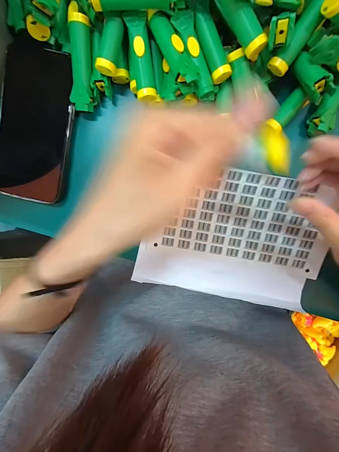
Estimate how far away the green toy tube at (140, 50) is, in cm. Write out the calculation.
Edge pixels: (134, 12), (146, 100)
Real size: about 8.7 cm
Size in the image = sqrt((146 - 134)^2 + (100 - 12)^2) = 89 px
Focal length: about 220 px
Distance = focal length * real size / size in the image = 220 * 8.7 / 89 = 21.5 cm
